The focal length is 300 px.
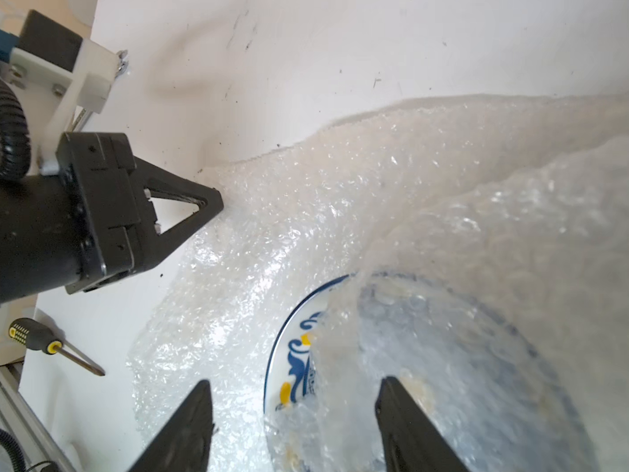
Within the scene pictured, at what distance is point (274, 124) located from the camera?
0.745 ft

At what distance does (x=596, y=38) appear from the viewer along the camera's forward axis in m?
0.150

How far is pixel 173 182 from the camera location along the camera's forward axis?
0.602 feet

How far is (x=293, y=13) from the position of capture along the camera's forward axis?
23.2cm

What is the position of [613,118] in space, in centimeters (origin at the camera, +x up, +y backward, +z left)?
(4.9, -14.5, -13.3)

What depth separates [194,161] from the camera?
263 millimetres

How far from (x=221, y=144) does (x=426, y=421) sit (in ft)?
0.766

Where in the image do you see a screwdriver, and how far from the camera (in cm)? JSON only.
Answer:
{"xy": [37, 335], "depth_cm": 34.3}

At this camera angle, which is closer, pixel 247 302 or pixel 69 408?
pixel 247 302

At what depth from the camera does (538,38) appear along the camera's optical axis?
0.526 ft

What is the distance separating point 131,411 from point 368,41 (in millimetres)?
349

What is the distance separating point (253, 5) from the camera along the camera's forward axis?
252 millimetres

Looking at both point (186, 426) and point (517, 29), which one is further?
point (517, 29)

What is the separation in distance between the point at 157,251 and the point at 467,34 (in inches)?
8.20

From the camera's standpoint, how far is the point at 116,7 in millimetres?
370

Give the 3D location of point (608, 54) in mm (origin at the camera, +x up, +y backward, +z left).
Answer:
(78, -148, -134)

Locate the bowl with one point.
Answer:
(298,358)

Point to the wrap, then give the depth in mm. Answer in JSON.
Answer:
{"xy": [320, 198], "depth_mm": 203}

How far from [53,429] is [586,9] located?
22.34 inches

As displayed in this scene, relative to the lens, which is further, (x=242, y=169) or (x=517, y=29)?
(x=242, y=169)
